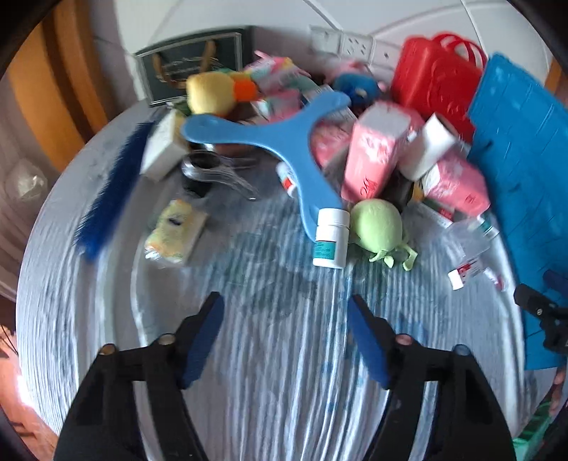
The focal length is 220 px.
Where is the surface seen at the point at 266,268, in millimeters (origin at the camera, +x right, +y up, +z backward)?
(-20, -31, -239)

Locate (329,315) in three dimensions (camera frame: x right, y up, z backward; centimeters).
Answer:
(4.7, -7.9, -21.8)

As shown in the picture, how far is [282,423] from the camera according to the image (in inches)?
6.36

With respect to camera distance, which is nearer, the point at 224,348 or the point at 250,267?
the point at 224,348

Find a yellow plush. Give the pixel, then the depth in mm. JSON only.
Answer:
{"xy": [209, 94], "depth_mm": 247}

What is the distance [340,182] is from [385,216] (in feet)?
0.283

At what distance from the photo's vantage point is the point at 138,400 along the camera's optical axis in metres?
0.154

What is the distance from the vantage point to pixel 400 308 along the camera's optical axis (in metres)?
0.221

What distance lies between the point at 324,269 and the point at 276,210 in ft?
0.314

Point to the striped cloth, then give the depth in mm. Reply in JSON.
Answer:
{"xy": [277, 354], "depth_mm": 197}

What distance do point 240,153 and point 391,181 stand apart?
22.1 cm

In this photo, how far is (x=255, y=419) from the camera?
0.162 metres

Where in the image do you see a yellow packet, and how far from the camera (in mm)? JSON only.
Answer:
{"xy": [175, 230], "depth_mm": 227}

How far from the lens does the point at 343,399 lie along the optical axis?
6.87 inches

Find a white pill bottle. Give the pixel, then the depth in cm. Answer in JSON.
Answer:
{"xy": [332, 237], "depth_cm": 21.5}

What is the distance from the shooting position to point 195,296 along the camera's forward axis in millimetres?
220

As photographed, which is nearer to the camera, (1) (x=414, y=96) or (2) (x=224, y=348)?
(2) (x=224, y=348)

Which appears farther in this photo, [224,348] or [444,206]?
[444,206]

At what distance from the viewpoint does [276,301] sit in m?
0.222

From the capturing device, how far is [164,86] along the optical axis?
0.381m

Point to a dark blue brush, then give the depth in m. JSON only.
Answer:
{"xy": [113, 184], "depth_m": 0.266}

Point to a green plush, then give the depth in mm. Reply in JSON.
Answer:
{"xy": [378, 225], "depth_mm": 219}

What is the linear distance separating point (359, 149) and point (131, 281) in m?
0.305
